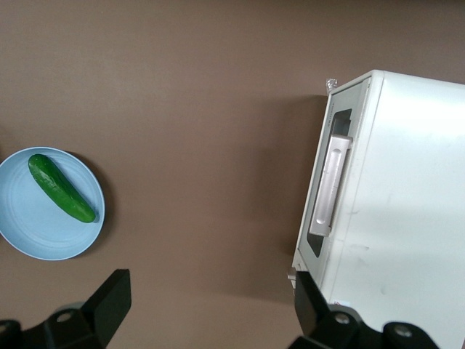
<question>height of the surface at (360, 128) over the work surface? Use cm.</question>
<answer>20</answer>
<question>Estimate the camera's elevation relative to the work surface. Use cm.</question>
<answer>55</answer>
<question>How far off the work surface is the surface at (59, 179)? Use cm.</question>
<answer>3</answer>
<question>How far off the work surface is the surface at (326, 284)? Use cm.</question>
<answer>21</answer>
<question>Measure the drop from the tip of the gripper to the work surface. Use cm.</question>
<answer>40</answer>
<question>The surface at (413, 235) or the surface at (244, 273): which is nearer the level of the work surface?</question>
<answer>surface at (244, 273)</answer>
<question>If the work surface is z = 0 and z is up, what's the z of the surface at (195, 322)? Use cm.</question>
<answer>0</answer>
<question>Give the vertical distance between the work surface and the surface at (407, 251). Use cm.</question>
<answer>21</answer>
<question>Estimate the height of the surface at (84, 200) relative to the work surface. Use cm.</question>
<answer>2</answer>
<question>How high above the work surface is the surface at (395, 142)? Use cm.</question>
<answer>21</answer>
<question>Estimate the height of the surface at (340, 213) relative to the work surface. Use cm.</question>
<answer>21</answer>
